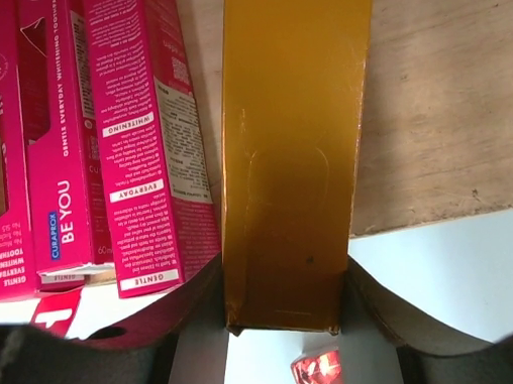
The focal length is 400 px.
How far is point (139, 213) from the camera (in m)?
0.166
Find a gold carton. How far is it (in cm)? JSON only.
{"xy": [292, 149], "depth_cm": 10.8}
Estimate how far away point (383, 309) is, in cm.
8.8
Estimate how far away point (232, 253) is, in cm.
11.6
